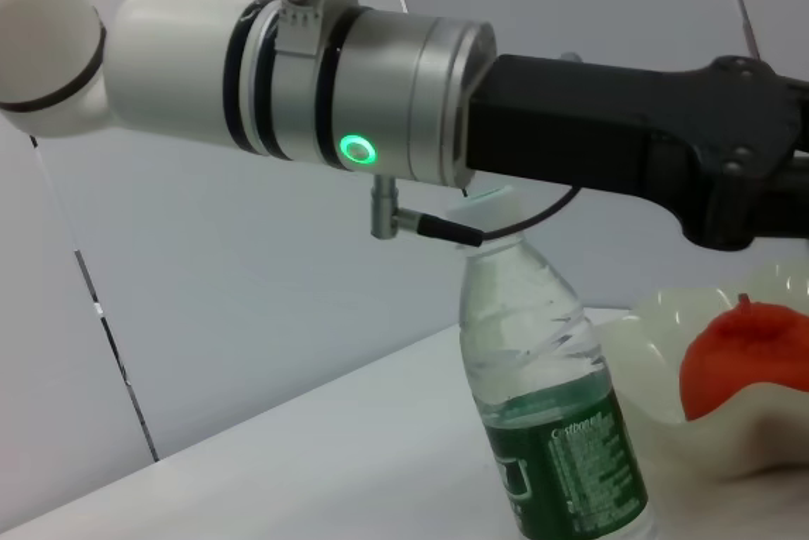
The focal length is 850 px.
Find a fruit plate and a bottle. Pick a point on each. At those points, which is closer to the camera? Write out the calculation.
Fruit plate: at (757, 432), depth ~ 39.4 cm
Bottle: at (534, 365), depth ~ 35.5 cm
Depths: 35.5 < 39.4
Answer: bottle
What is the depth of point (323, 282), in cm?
88.9
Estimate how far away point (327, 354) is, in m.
0.890
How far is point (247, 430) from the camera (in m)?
0.805
